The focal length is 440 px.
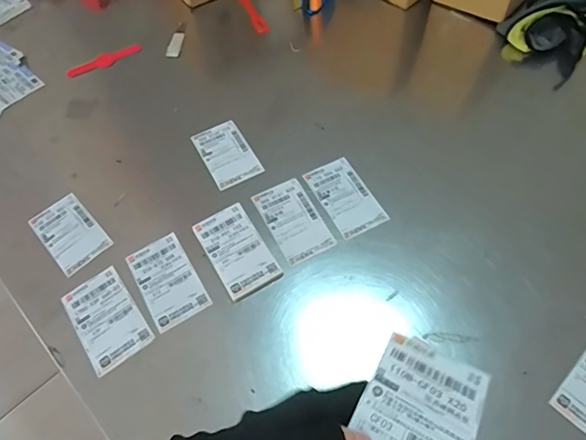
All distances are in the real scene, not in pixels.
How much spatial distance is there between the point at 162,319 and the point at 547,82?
747 mm

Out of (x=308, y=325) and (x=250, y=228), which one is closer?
(x=308, y=325)

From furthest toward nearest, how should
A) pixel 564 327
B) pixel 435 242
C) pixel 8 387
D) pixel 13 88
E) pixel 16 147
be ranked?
pixel 8 387, pixel 13 88, pixel 16 147, pixel 435 242, pixel 564 327

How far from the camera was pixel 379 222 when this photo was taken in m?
0.64

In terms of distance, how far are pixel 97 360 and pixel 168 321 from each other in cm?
9.6

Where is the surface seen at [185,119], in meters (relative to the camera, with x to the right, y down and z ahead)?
(-0.183, -0.171, 0.756)

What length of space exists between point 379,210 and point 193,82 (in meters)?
0.43

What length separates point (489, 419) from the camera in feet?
1.65

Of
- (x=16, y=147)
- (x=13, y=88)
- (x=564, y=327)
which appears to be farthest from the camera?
(x=13, y=88)

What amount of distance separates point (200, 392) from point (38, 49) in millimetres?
774

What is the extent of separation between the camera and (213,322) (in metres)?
0.57

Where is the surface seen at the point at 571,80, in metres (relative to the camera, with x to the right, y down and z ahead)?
(0.485, -0.243, 0.774)

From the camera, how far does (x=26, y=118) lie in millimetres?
787

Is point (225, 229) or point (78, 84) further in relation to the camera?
point (78, 84)

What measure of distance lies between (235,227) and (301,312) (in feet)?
0.50

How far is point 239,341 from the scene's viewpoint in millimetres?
563

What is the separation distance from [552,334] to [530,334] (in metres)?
0.03

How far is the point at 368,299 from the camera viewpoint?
585 millimetres

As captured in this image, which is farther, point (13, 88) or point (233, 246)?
point (13, 88)

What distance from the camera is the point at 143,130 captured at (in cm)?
74.2

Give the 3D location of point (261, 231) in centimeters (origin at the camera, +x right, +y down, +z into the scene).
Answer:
(-4.4, 1.7, 63.1)

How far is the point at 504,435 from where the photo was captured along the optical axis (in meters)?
0.49

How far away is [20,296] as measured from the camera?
59.3cm
